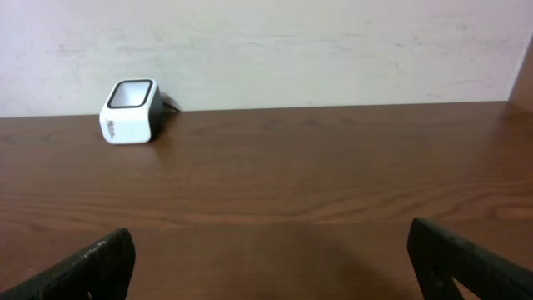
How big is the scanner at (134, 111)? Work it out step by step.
Actual span ≈ 10.5 cm
Edge pixels: (101, 111), (161, 111)
Apparent span = 161 − 101 = 60 px
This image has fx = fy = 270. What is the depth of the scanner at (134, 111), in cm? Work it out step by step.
Distance from the camera = focal length × actual span ÷ apparent span = 270 × 10.5 ÷ 60 = 47.2 cm
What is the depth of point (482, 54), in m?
0.553
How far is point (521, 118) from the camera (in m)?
0.524
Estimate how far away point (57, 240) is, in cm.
30.9
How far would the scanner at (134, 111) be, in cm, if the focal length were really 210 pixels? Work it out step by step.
Distance from the camera = focal length × actual span ÷ apparent span = 210 × 10.5 ÷ 60 = 36.8 cm
